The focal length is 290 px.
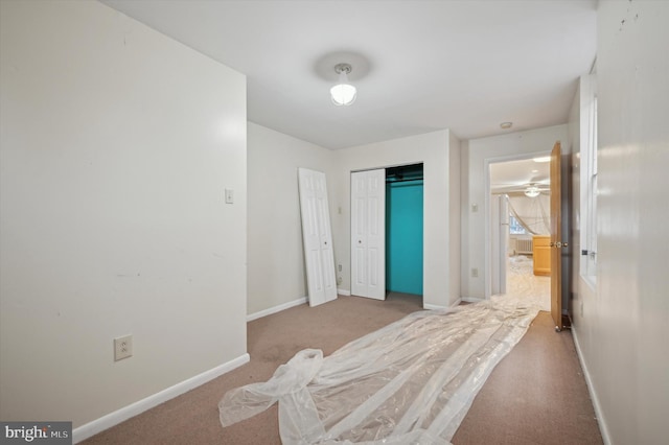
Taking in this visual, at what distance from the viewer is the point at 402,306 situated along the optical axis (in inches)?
163

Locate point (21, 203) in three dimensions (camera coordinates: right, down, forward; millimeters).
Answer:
(-1498, -93, 1409)

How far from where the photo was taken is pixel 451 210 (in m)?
3.99

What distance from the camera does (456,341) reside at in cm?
276

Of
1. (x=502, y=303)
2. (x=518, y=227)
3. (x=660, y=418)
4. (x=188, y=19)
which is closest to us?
(x=660, y=418)

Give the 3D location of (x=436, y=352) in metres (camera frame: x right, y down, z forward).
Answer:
(0.87, 1.11, 2.51)

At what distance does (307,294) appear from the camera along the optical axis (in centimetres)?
441

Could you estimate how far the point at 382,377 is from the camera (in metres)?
2.12

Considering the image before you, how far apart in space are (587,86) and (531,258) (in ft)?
29.1

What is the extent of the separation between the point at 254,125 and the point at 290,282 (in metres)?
2.14

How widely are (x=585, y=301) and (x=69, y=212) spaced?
3522 mm

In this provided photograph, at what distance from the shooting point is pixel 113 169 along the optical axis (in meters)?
1.72

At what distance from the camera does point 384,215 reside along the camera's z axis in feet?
14.8

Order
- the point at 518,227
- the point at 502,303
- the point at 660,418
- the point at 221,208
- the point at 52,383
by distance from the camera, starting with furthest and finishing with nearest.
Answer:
1. the point at 518,227
2. the point at 502,303
3. the point at 221,208
4. the point at 52,383
5. the point at 660,418

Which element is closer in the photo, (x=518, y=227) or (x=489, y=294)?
(x=489, y=294)

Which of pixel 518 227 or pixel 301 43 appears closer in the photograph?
pixel 301 43

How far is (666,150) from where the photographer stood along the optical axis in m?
0.83

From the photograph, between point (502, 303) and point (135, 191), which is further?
point (502, 303)

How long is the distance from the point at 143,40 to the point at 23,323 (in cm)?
172

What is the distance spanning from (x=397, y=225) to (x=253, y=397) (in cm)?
375

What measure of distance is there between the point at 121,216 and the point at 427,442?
6.82 feet

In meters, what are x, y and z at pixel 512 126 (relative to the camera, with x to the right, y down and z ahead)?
(2.28, -1.23, 3.77)

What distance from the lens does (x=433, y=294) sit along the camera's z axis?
156 inches
